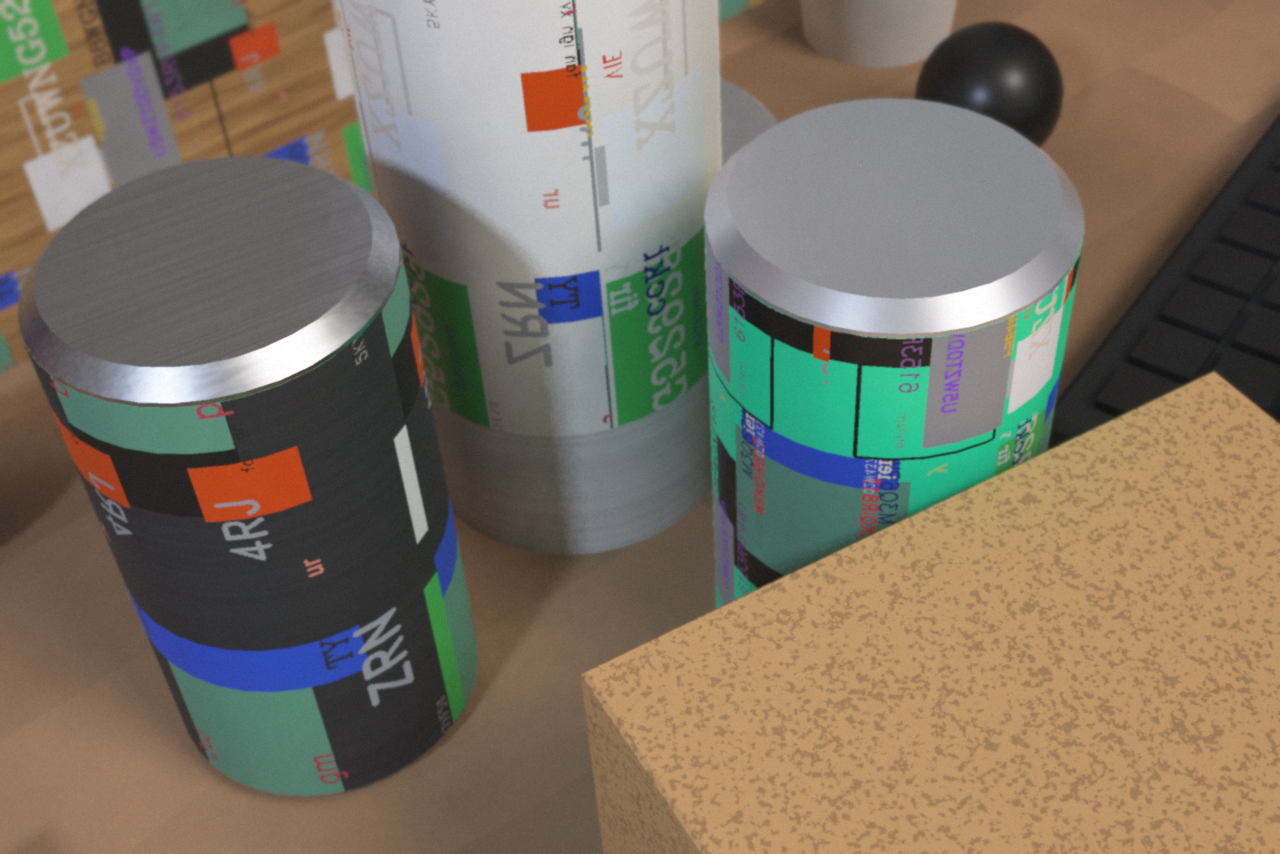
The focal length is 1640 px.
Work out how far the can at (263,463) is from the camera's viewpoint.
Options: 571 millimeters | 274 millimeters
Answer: 274 millimeters
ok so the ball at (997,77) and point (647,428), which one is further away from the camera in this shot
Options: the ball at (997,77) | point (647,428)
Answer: the ball at (997,77)
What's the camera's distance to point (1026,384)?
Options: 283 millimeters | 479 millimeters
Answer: 283 millimeters
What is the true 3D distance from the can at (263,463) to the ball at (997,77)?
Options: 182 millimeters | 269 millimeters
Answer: 269 millimeters
